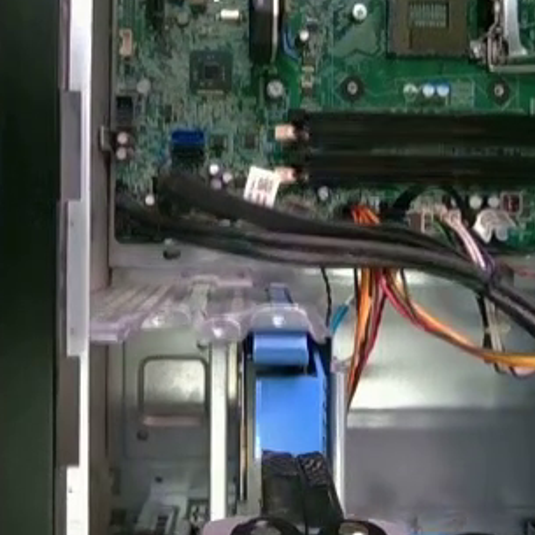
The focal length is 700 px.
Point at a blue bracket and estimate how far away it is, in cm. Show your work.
Position in the image: (293, 372)
Opposite edges: (255, 392), (327, 392)
Apparent span = 327 - 255 = 72 px
Real span ≈ 2.2 cm
Depth = focal length · real span / apparent span = 700 · 2.2 / 72 = 21.4 cm
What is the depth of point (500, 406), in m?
0.369
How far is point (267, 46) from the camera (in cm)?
28.7
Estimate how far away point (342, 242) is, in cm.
28.0
